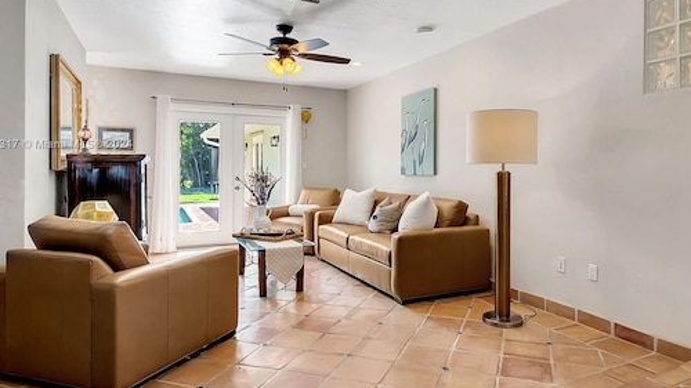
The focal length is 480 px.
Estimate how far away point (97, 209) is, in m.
3.496
